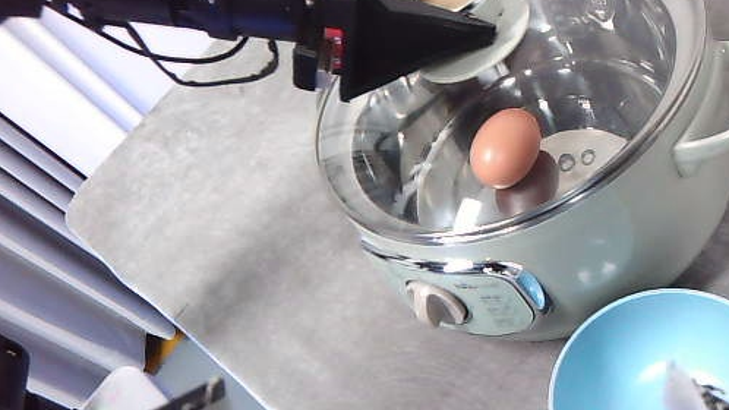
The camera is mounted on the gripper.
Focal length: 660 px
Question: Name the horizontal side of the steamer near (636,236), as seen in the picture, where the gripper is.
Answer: Left.

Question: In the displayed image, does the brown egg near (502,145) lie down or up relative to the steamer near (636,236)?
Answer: Up.

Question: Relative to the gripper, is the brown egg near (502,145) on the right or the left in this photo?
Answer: Right.

